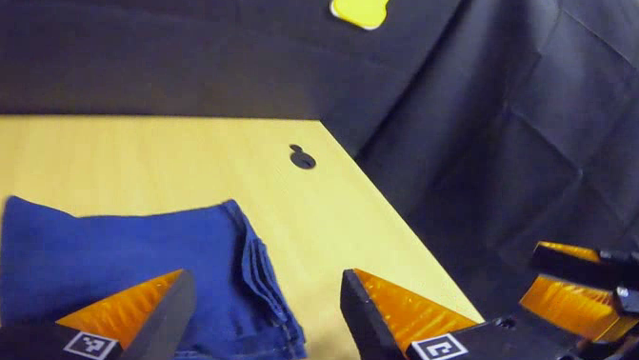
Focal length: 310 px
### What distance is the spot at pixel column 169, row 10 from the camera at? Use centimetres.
26.2 centimetres

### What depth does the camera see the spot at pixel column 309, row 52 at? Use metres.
0.433 metres

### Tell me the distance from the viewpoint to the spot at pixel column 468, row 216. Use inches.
32.4 inches

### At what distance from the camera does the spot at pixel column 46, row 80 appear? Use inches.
9.4 inches

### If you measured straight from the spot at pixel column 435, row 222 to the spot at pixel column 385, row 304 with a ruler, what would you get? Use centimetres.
87.3 centimetres

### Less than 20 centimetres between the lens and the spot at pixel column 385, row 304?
Yep

